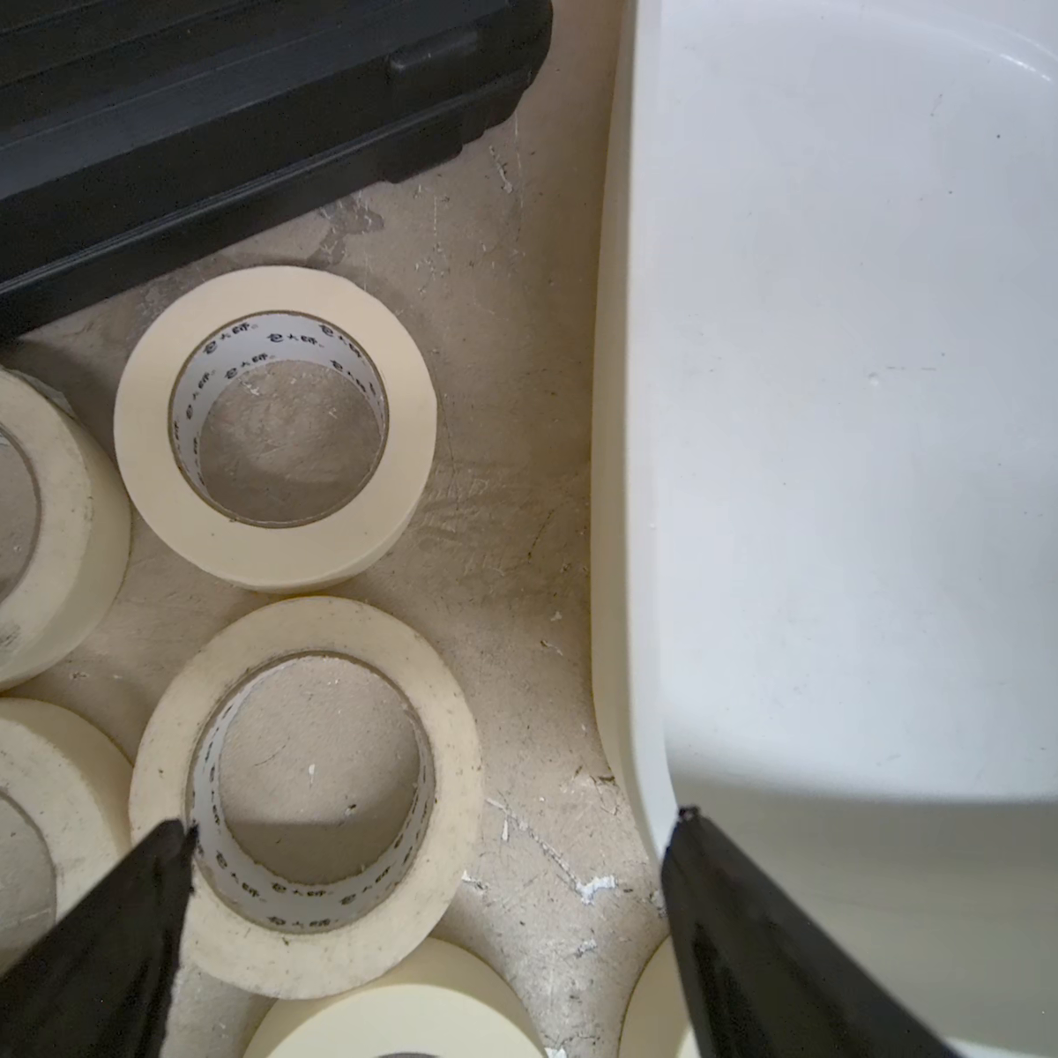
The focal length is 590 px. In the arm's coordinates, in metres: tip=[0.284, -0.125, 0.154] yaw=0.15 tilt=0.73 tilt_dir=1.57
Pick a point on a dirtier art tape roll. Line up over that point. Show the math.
Dirtier art tape roll: at (292, 938)
Going straight down, the gripper lands at: (395, 752)
Gap right in the image: about -0.033 m
Gap up in the image: about -0.048 m
Image right, in the arm's axes = (cos(yaw), sin(yaw)) = (cos(0.15), sin(0.15)) = (0.989, 0.149)
Image up, in the arm's axes = (-sin(yaw), cos(yaw)) = (-0.149, 0.989)
Move = gap right * image right + gap up * image up = -0.033 * (0.989, 0.149) + (-0.048) * (-0.149, 0.989) = (-0.025, -0.052) m
Goal = tip + move = (0.284, -0.125) + (-0.025, -0.052) = (0.259, -0.177) m
Length of the move = sqrt((-0.025)^2 + (-0.052)^2) = 0.058 m
Lined up to begin with (within 0.02 m)? 0.058 >= 0.02, so no
